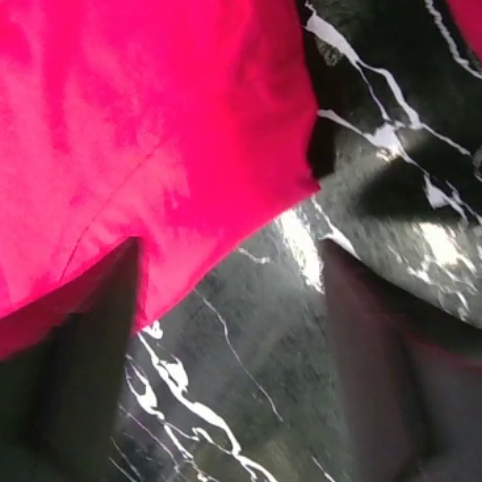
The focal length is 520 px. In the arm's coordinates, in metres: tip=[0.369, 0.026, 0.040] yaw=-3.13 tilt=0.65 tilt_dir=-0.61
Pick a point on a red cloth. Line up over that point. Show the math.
Red cloth: at (55, 50)
Where the gripper would land: (256, 222)
Offset right in the image ≈ -0.085 m
Offset up in the image ≈ 0.042 m
Image right, in the arm's axes = (cos(yaw), sin(yaw)) = (cos(-3.13), sin(-3.13)) = (-1.000, -0.012)
Image up, in the arm's axes = (-sin(yaw), cos(yaw)) = (0.012, -1.000)
Move = offset right * image right + offset up * image up = -0.085 * (-1.000, -0.012) + 0.042 * (0.012, -1.000) = (0.086, -0.041) m
Target = tip + move = (0.369, 0.026) + (0.086, -0.041) = (0.455, -0.015) m
Length of the move = sqrt(0.086^2 + (-0.041)^2) = 0.095 m
Lined up already (within 0.02 m)? 0.095 >= 0.02, so no
